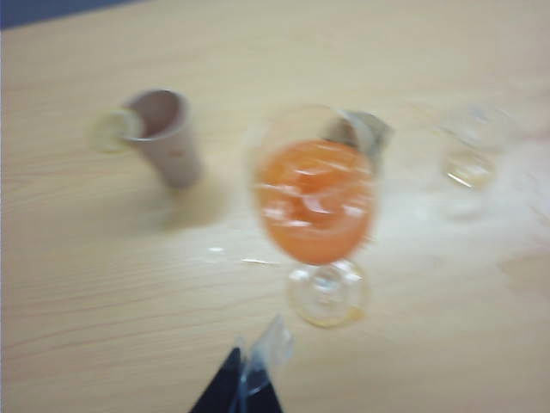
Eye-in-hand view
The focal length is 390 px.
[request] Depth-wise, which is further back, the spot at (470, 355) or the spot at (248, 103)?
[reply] The spot at (248, 103) is the more distant one.
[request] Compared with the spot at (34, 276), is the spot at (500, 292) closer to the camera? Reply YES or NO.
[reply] YES
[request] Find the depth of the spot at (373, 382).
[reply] I'd estimate 32.6 centimetres.
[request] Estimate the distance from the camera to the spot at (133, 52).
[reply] The camera is 62.5 centimetres from the spot at (133, 52).
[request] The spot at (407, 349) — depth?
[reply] It's about 33.6 centimetres away.
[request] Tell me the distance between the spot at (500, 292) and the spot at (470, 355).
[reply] My estimate is 6.6 centimetres.
